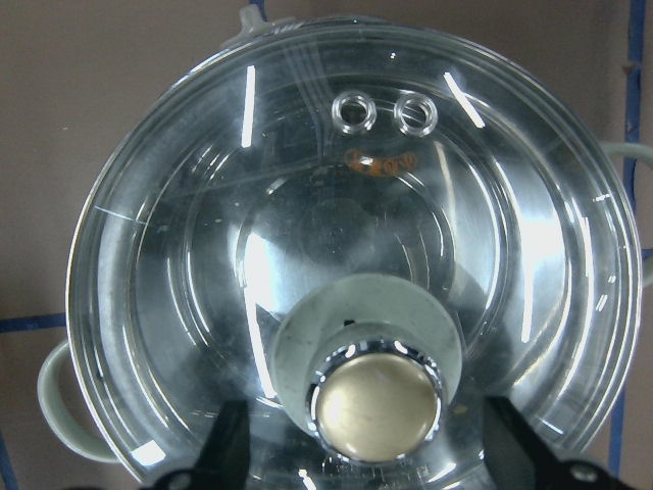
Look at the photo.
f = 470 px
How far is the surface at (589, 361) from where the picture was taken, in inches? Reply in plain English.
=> In camera coordinates, the surface at (589, 361) has a depth of 8.5 inches.
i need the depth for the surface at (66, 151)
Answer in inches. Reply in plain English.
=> In this image, the depth of the surface at (66, 151) is roughly 12.3 inches.
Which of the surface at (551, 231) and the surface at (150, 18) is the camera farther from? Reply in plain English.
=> Of the pair the surface at (551, 231) and the surface at (150, 18), the one farther out is the surface at (150, 18).
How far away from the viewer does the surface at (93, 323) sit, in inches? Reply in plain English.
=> The camera is separated from the surface at (93, 323) by 7.8 inches.
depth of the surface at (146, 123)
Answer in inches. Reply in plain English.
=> Looking through the camera, the surface at (146, 123) is about 7.1 inches away.
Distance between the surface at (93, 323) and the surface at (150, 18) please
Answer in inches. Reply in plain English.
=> The surface at (93, 323) and the surface at (150, 18) sit about 7.8 inches from each other.
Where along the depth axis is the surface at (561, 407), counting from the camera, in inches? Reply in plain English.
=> In camera coordinates, the surface at (561, 407) has a depth of 8.8 inches.
